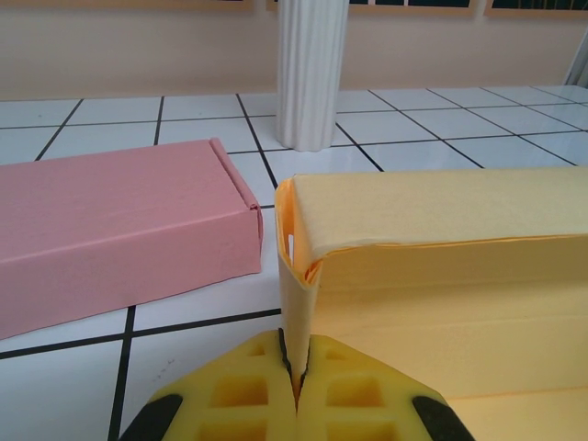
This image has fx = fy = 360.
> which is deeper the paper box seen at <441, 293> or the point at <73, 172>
the point at <73, 172>
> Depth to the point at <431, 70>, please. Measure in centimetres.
59.7 cm
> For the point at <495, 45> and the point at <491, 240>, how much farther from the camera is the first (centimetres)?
53.3 cm
